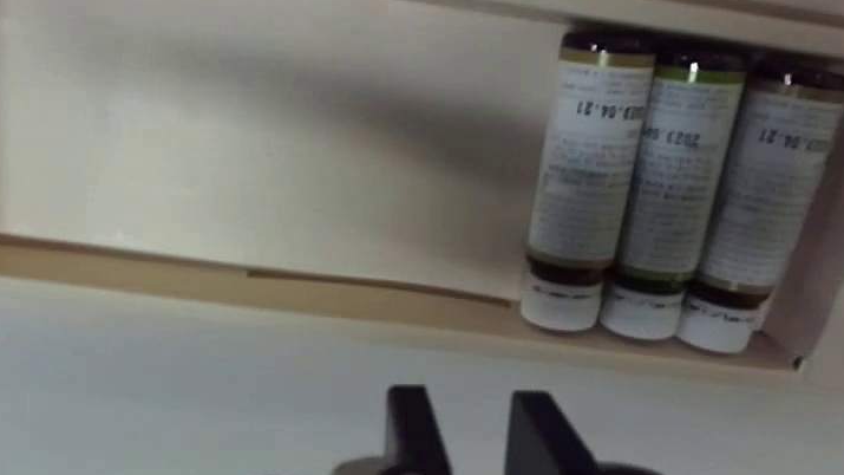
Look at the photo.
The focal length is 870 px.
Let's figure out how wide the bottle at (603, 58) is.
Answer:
Looks like 23 mm.
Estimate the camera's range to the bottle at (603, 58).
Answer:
Somewhere near 213 mm.
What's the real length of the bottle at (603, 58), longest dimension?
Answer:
That's around 79 mm.
